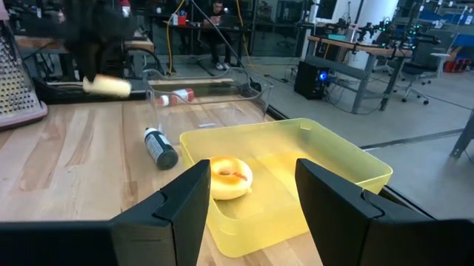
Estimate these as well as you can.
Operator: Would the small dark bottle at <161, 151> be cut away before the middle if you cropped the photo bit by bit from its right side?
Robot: no
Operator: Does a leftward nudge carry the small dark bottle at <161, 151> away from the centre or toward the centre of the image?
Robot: away from the centre
